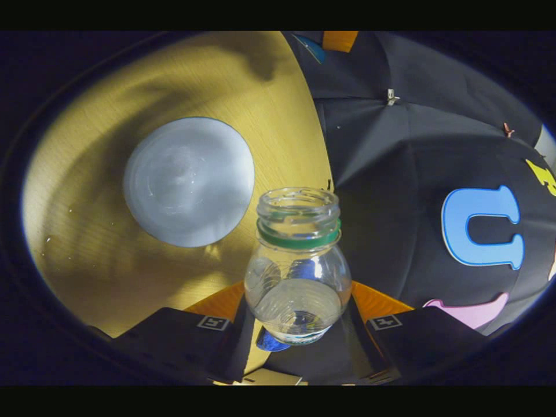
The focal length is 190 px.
The photo places the spot at pixel (204, 303) at a depth of 10 cm.
The camera is separated from the spot at pixel (302, 223) by 9 cm.
The range from the camera to the spot at pixel (307, 319) is 9 cm.
From where the picture was taken, the spot at pixel (290, 296) is about 9 cm away.
The spot at pixel (408, 274) lies at roughly 38 cm from the camera.
The spot at pixel (364, 339) has a depth from the camera of 6 cm.
The spot at pixel (409, 296) lies at roughly 33 cm from the camera.
The distance of the spot at pixel (307, 319) from the spot at pixel (290, 296) is about 2 cm.
